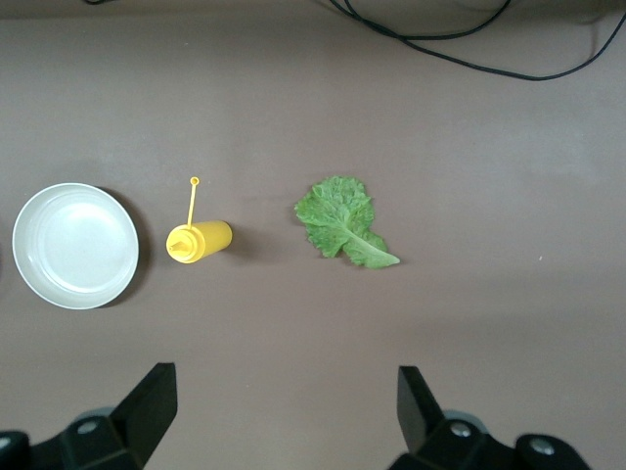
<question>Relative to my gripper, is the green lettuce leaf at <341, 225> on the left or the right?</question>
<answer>Right.</answer>
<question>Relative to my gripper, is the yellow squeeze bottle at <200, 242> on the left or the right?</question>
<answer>Left.</answer>
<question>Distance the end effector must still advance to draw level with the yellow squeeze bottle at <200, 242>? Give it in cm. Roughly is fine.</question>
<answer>30 centimetres.</answer>
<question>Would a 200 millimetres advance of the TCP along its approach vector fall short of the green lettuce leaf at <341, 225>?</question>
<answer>Yes.</answer>
